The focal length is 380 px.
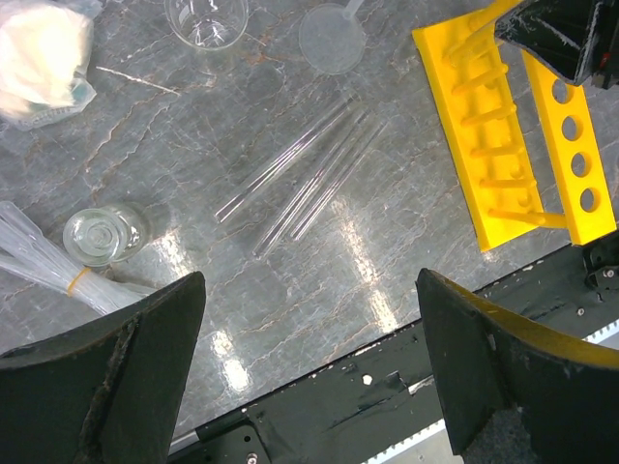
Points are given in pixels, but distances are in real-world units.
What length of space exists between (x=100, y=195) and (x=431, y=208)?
31.4cm

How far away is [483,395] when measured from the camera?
0.093m

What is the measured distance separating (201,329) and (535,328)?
316 millimetres

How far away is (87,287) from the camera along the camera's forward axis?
0.988ft

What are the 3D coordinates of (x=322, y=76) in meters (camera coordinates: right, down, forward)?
(0.007, -0.147, 0.356)

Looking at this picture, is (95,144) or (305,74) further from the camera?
(305,74)

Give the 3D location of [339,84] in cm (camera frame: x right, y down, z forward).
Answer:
(2.4, -14.2, 36.0)

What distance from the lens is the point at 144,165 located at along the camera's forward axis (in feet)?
1.087

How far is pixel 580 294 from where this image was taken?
0.436 meters

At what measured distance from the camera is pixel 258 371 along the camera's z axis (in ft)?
1.214

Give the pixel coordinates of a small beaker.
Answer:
[206, 19]

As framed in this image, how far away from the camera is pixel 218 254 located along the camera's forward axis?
351 millimetres

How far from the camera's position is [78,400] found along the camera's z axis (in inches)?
2.75

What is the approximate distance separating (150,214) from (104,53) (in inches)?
5.49

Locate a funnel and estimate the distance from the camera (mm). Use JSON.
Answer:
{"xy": [332, 37], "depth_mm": 354}

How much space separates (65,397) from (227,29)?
34.3cm

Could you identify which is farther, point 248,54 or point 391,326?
point 391,326

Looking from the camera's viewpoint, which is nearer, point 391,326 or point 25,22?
point 25,22

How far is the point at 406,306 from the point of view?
39.6cm
